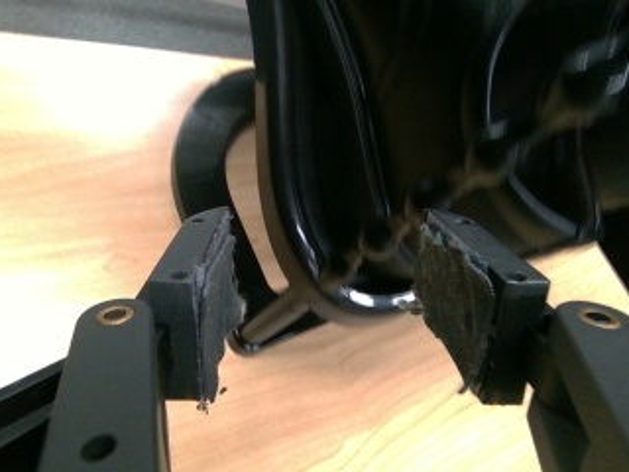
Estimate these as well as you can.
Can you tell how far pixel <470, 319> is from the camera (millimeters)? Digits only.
88
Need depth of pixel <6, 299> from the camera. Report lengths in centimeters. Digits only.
21.7
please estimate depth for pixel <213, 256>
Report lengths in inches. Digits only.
3.5
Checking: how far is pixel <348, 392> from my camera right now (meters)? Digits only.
0.301
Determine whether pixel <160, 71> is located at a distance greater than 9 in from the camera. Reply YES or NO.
YES
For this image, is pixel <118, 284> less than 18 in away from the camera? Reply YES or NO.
YES
